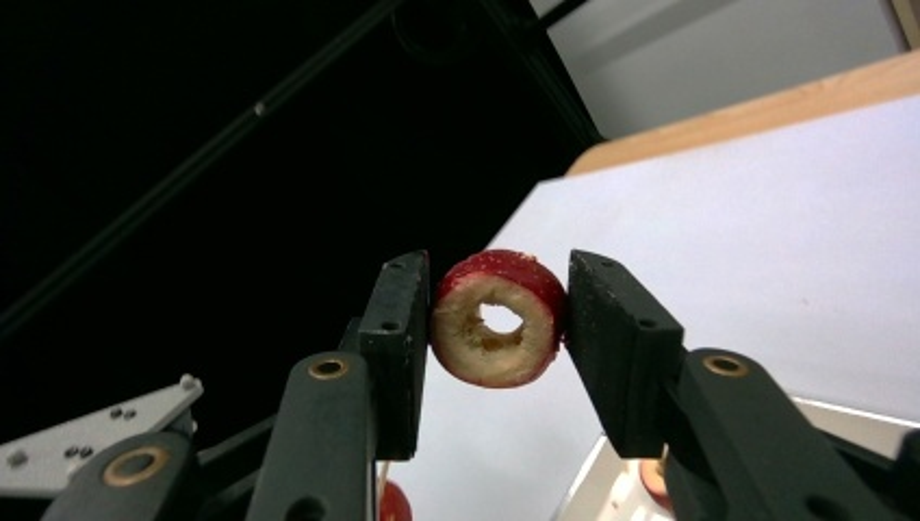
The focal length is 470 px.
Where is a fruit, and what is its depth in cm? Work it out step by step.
Location: (495, 359)
Endpoints: (492, 387), (502, 251)
Apparent size = sqrt((502 - 492)^2 + (387 - 251)^2) = 136 px
True size: about 2.5 cm
Distance = focal length * true size / apparent size = 470 * 2.5 / 136 = 8.6 cm
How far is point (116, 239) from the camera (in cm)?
113.2
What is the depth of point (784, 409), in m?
0.057
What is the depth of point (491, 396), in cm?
37.3
